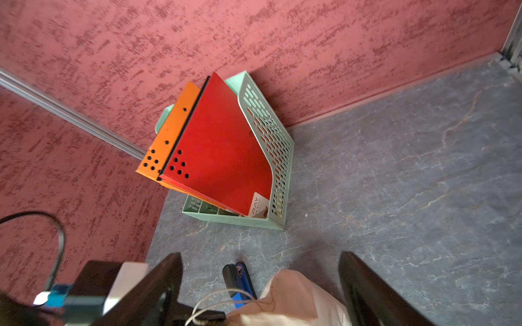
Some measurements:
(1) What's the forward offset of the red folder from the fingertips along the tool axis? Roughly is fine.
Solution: roughly 273 mm
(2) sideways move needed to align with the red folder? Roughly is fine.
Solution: left by 88 mm
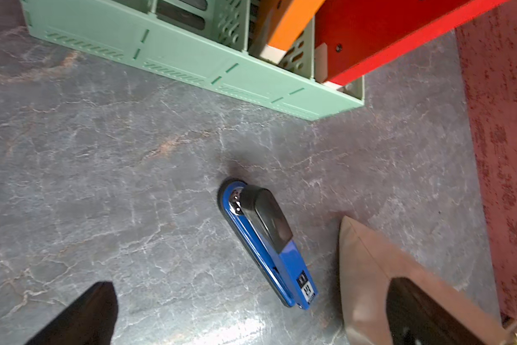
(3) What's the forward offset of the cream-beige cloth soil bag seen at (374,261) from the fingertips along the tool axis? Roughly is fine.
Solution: roughly 176 mm
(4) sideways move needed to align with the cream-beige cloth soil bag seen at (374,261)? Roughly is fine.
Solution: right by 147 mm
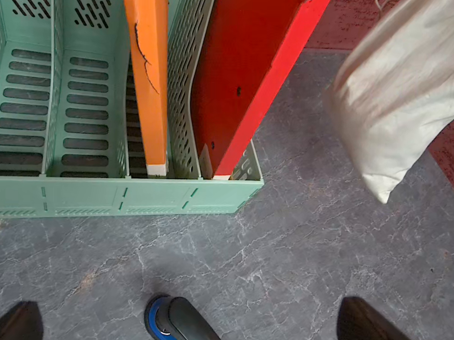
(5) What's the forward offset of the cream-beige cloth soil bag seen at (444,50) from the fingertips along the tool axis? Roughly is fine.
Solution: roughly 248 mm
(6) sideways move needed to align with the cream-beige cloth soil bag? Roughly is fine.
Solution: right by 251 mm
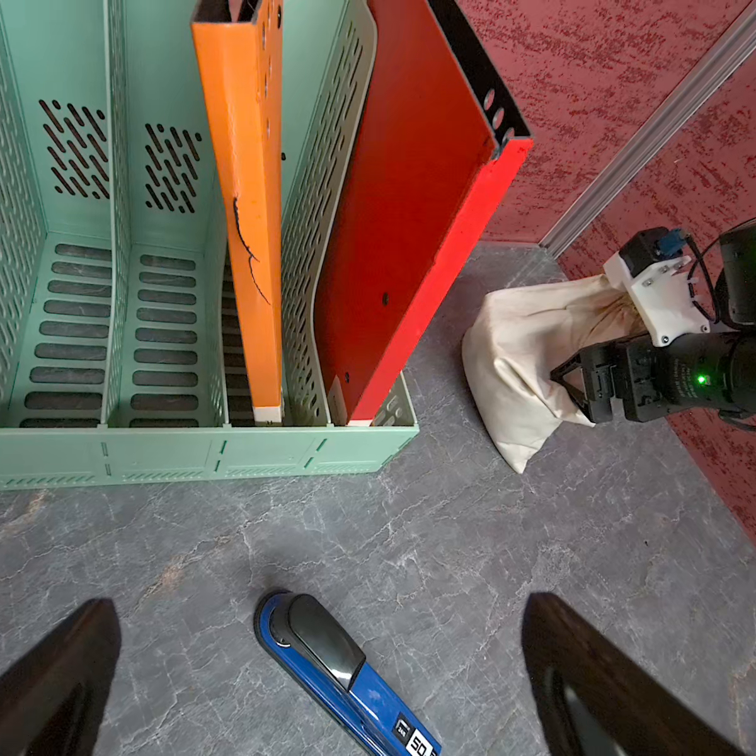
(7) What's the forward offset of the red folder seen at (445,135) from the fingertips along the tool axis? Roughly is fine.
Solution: roughly 153 mm
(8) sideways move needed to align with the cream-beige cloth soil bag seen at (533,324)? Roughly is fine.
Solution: right by 229 mm
